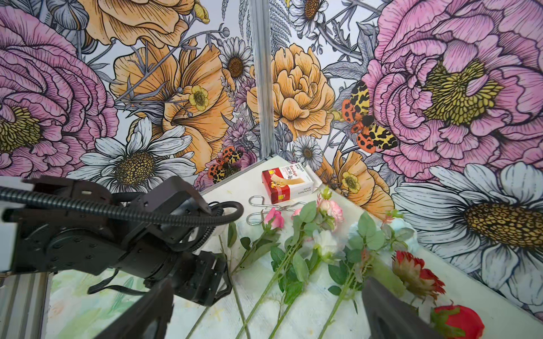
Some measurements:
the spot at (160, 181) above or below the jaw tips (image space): Above.
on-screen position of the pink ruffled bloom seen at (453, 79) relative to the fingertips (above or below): Above.
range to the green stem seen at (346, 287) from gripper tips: 340 mm.
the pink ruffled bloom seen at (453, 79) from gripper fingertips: 413 mm.
